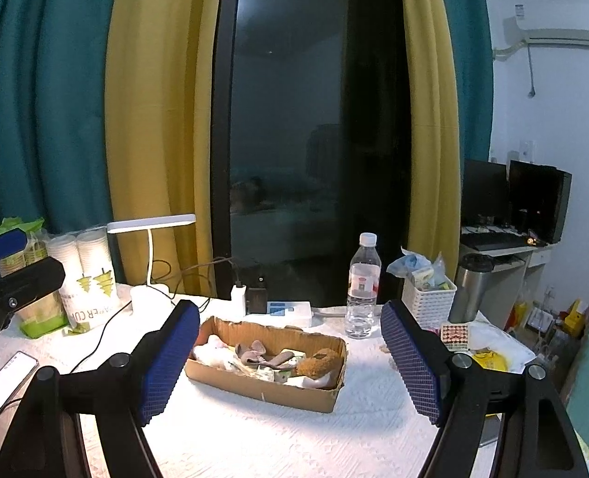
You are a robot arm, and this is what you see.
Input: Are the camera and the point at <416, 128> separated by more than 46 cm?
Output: Yes.
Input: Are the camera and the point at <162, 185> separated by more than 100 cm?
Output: No.
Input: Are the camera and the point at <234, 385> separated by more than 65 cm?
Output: No.
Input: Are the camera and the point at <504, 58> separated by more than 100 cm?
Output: Yes.
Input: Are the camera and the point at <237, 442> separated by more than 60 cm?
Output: No.
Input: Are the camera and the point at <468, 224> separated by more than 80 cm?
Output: Yes.
